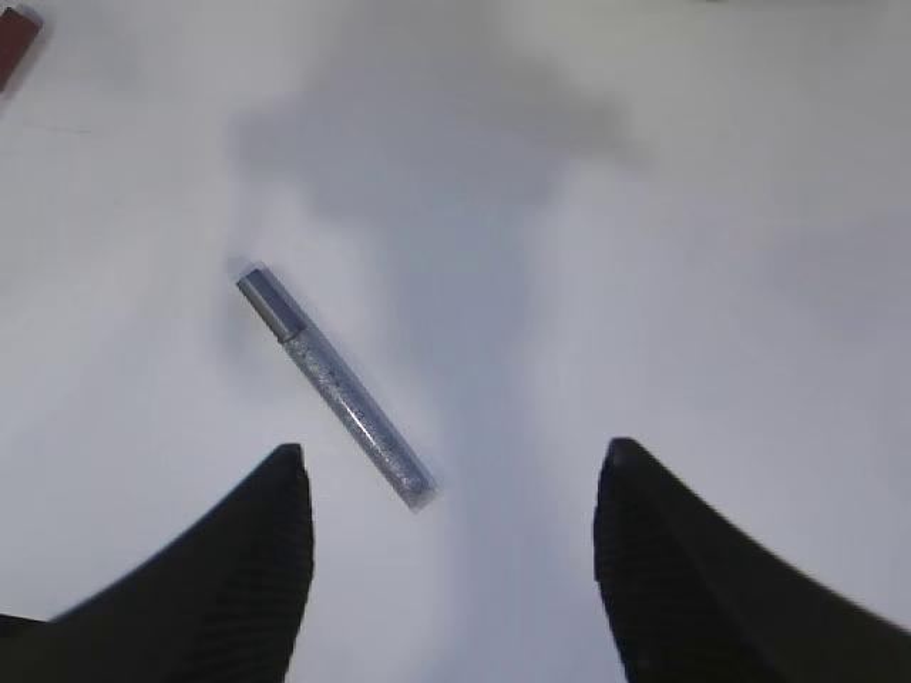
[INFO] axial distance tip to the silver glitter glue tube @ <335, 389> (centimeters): 16
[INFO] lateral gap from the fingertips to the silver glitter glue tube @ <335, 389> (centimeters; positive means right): -5
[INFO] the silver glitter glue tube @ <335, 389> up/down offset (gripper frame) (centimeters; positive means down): 8
